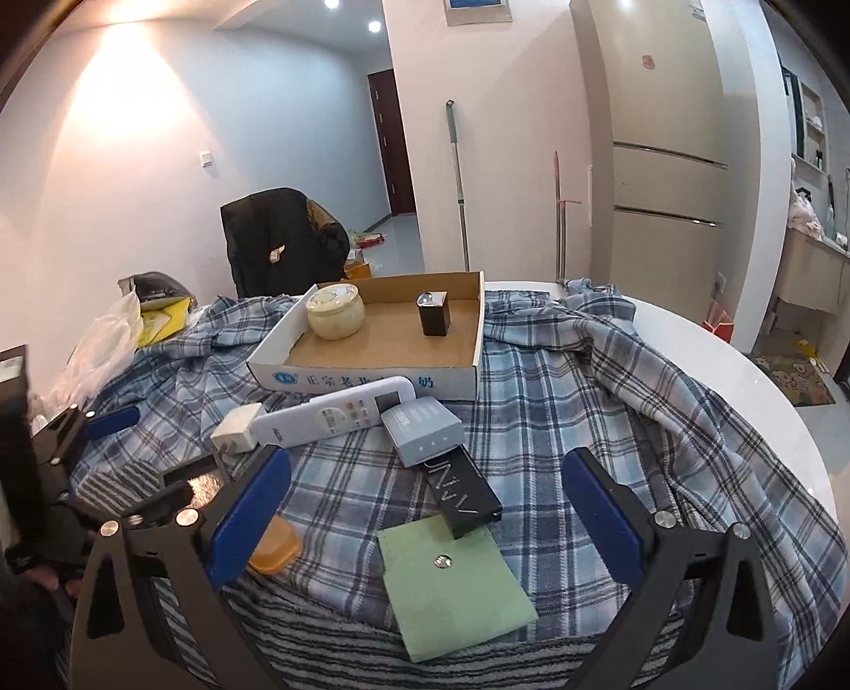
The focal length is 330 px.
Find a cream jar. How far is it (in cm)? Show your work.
Location: (335, 311)
Opposite edges: (307, 319), (364, 305)
Size in the image = √((364 - 307)² + (319 - 305)²) = 59 px
True size ≈ 7.2 cm
Depth = focal length × true size / size in the image = 330 × 7.2 / 59 = 40.3 cm
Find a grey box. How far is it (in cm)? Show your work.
Location: (422, 425)
Opposite edges: (392, 442), (453, 414)
Size in the image = √((453 - 392)² + (442 - 414)²) = 67 px
True size ≈ 4.8 cm
Depth = focal length × true size / size in the image = 330 × 4.8 / 67 = 23.6 cm
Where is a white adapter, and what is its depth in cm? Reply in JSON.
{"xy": [236, 422], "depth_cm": 26.7}
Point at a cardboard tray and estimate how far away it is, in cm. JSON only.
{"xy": [370, 374], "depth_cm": 28.1}
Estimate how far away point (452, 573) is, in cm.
15.7
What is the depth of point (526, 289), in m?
0.46
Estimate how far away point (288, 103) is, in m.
2.06
